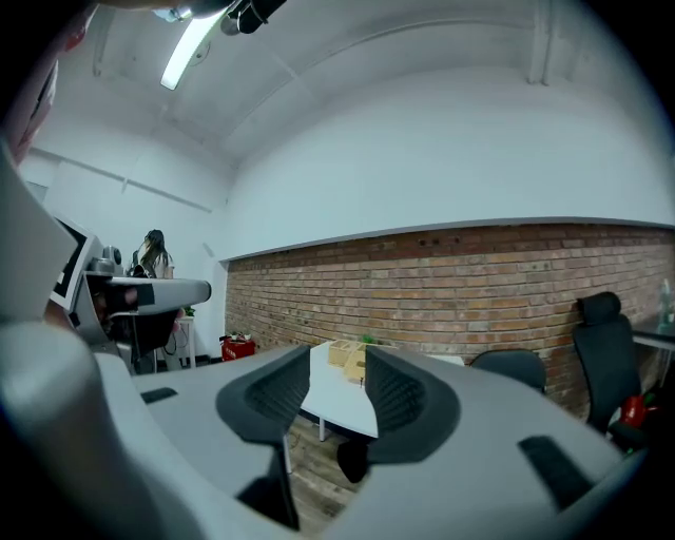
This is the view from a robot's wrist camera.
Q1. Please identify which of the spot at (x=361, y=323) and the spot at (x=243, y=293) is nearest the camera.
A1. The spot at (x=361, y=323), by the look of it.

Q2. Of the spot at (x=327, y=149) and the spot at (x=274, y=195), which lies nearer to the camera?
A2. It looks like the spot at (x=327, y=149) is nearer.

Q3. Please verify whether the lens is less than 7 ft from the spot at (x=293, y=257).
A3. Yes

